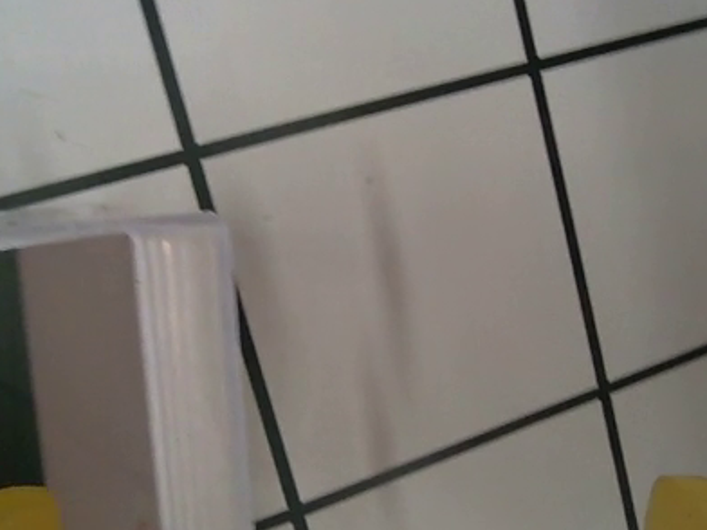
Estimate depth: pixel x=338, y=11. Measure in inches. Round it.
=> 7 in
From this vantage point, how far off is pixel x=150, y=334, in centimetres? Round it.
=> 18 cm
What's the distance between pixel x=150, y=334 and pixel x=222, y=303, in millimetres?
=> 19 mm
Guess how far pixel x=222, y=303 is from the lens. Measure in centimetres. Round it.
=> 18 cm
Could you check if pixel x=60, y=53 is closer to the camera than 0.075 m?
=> No
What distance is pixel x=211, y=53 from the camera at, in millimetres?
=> 177 mm
